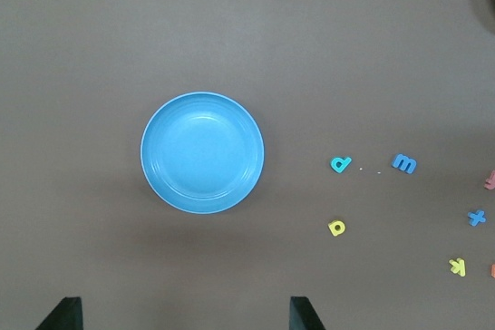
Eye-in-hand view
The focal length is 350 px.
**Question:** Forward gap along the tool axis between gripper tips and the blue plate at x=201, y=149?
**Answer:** About 16.6 inches along the axis.

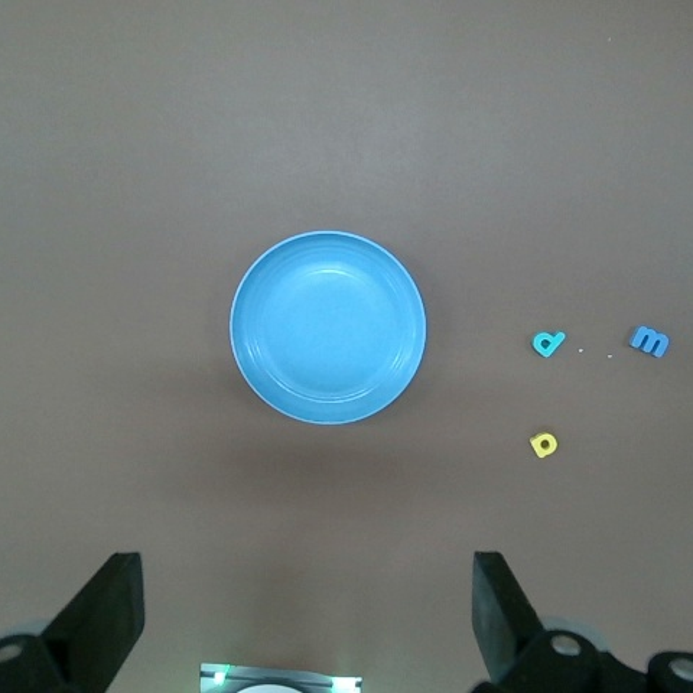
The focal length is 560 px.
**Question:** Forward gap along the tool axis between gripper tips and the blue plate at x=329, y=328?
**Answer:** About 16.7 inches along the axis.

